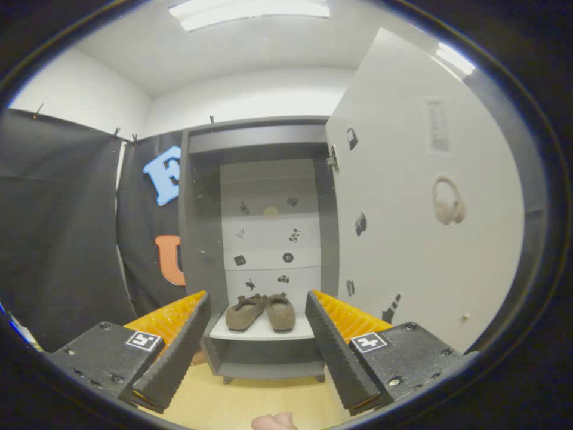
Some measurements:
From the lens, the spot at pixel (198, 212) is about 18.3 inches away.
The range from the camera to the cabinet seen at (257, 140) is 16.6 inches.
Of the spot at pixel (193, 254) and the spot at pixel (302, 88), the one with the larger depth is the spot at pixel (302, 88).
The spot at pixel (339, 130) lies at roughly 14.0 inches from the camera.
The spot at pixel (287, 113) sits 41.5 inches from the camera.
